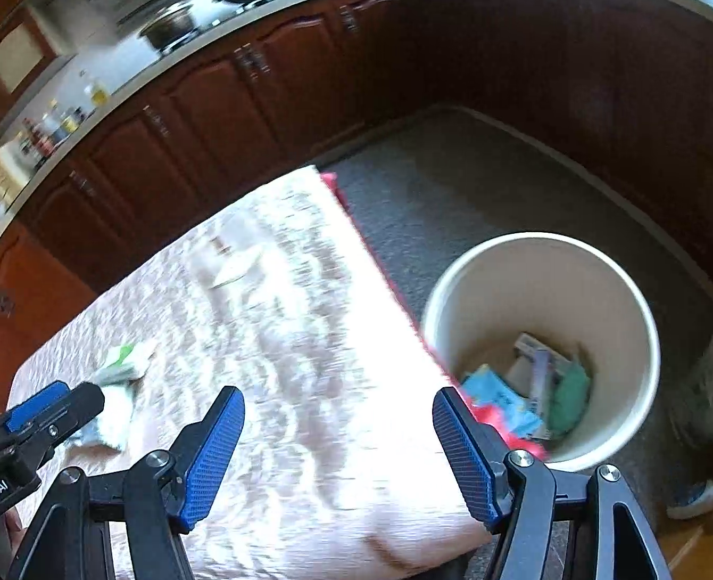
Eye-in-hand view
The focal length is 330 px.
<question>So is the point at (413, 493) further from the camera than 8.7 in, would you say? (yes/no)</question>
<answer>No.</answer>
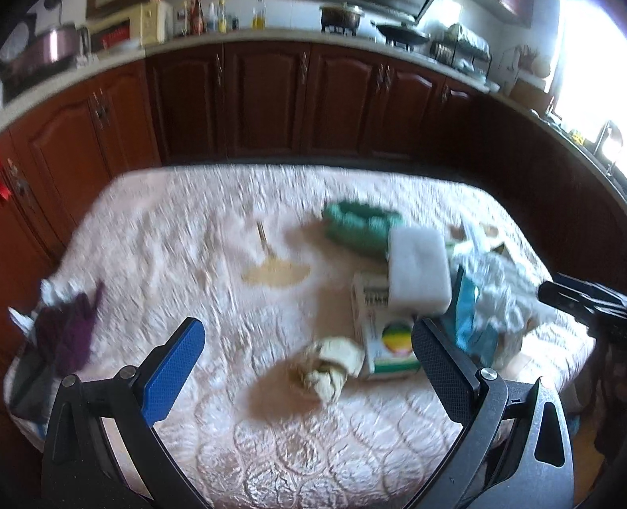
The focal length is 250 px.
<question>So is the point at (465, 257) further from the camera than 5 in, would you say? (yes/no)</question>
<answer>Yes.</answer>
